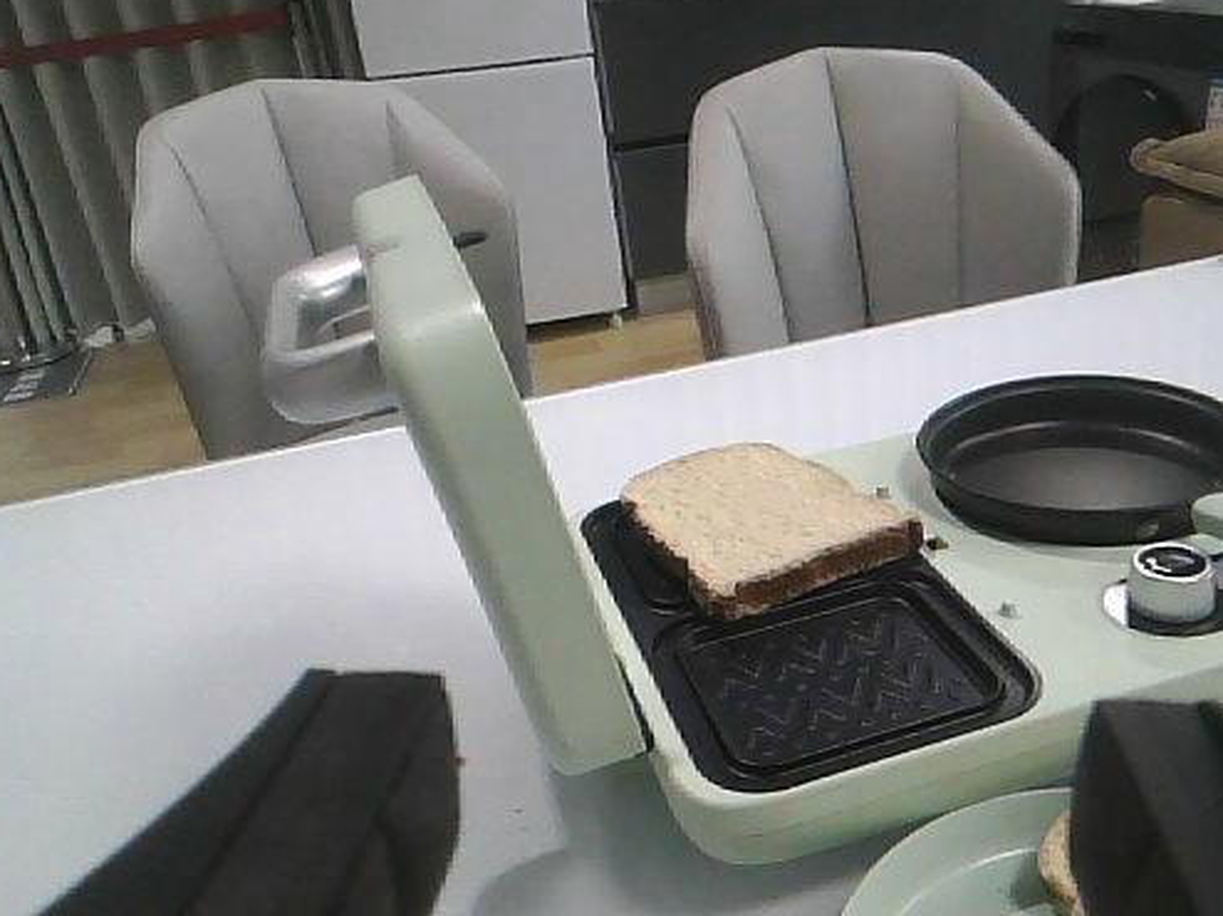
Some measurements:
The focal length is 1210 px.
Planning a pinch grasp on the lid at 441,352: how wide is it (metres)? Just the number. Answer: 0.030
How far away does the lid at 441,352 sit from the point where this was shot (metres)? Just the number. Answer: 0.328
